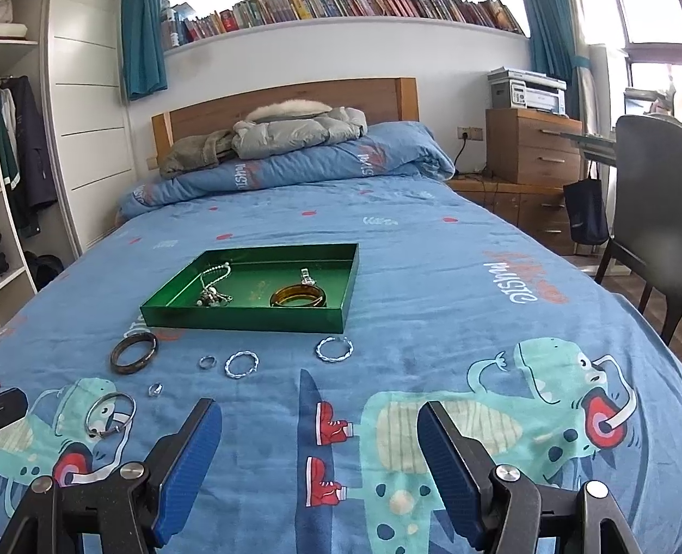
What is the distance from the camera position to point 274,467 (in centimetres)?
23.6

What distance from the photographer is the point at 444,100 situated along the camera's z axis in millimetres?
1775

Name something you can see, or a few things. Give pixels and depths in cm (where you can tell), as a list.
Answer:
- green tray [252, 321]: 40.6 cm
- dark brown bangle [134, 352]
- dark chair [666, 216]
- amber bangle [299, 296]
- thin silver bangle [112, 415]
- small ring [155, 389]

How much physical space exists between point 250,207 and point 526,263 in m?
0.870

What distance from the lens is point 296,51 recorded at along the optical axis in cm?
162.7

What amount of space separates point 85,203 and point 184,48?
1.114 meters

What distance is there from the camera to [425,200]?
1.033 meters

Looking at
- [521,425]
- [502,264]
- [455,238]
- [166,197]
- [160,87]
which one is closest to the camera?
[521,425]

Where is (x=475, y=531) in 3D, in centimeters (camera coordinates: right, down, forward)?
(3.3, 5.7, 5.6)

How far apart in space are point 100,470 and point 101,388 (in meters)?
0.130

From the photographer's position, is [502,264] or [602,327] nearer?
[602,327]

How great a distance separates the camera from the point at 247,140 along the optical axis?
1.358 meters

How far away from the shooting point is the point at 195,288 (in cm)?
54.7

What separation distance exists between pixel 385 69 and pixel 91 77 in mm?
1707

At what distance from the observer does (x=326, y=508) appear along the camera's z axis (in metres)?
0.202

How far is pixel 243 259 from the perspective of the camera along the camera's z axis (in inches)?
24.20

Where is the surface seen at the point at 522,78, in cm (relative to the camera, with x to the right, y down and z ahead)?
(102.2, -113.8, 143.9)

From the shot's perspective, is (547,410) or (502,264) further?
(502,264)
